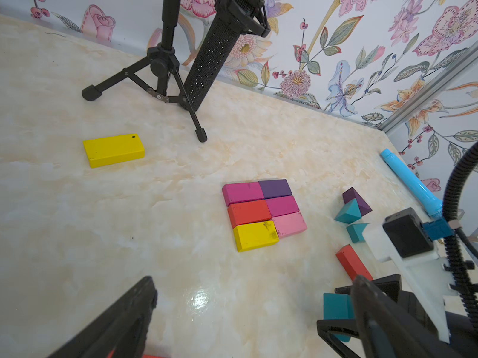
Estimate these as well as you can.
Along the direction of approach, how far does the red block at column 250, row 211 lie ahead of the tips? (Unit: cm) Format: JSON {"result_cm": 17.3}
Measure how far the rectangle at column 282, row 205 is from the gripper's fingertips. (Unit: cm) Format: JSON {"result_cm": 23.3}
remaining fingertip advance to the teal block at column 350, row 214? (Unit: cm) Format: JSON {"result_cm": 23.3}
